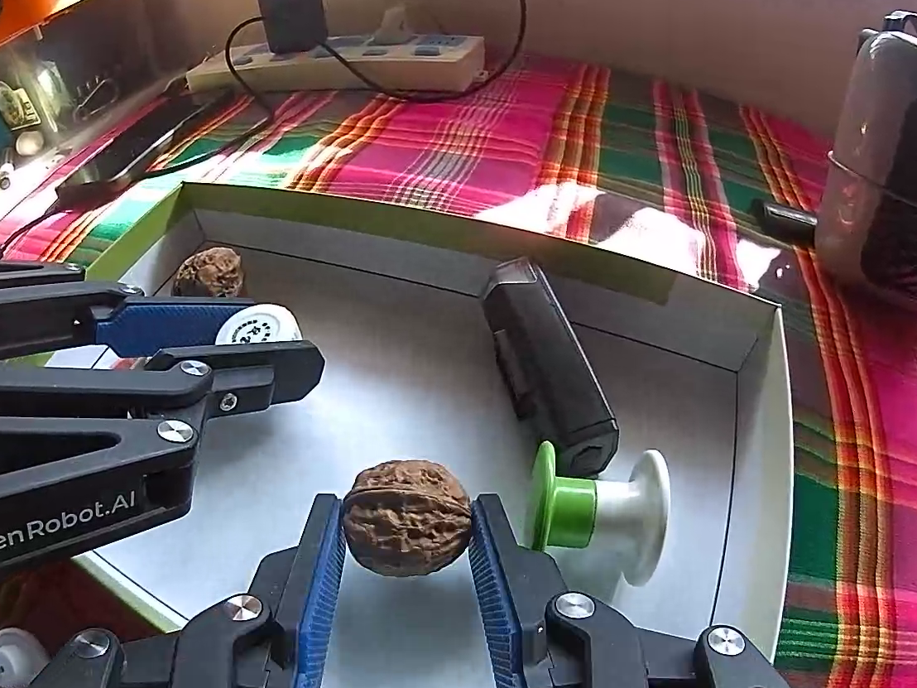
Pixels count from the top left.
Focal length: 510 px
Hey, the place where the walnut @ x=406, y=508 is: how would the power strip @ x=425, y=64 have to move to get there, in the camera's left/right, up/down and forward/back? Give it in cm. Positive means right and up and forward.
(-1.6, -24.7, -19.5)
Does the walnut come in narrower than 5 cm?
Yes.
